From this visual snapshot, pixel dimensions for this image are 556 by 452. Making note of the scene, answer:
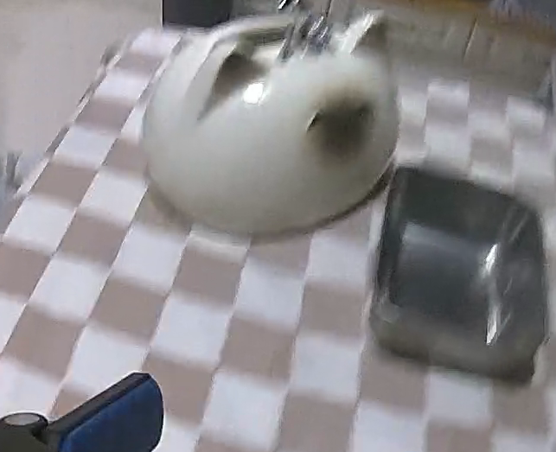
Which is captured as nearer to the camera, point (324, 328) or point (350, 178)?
point (324, 328)

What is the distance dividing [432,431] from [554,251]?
0.624ft

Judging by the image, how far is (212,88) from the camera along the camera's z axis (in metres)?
0.358

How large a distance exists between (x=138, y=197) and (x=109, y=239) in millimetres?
42

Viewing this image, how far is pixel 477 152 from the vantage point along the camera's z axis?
1.698ft

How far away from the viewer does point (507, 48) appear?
2039mm

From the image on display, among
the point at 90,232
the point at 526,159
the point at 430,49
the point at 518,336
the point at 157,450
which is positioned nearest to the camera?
the point at 157,450

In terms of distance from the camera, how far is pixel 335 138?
38.5 centimetres

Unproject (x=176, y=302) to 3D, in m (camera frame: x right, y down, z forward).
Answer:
(-0.059, 0.044, 0.370)

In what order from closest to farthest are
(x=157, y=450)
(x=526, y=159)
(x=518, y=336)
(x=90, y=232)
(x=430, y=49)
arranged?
(x=157, y=450)
(x=518, y=336)
(x=90, y=232)
(x=526, y=159)
(x=430, y=49)

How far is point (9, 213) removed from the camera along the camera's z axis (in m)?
0.400

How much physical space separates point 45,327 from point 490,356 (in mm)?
248

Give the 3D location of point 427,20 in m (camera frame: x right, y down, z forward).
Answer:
(0.482, -0.686, 2.028)

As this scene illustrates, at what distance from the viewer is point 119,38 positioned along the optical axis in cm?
202.1

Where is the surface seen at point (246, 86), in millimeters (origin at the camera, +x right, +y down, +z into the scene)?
(-19, -79, 363)

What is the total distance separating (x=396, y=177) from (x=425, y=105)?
0.169 meters

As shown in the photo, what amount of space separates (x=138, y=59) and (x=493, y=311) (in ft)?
1.188

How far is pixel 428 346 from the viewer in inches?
13.51

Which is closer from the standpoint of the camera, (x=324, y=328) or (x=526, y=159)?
(x=324, y=328)

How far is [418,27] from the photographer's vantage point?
205.2cm

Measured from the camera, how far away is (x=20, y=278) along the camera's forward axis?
1.198ft

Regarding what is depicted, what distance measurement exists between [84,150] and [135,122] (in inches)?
1.96

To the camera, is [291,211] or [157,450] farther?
[291,211]
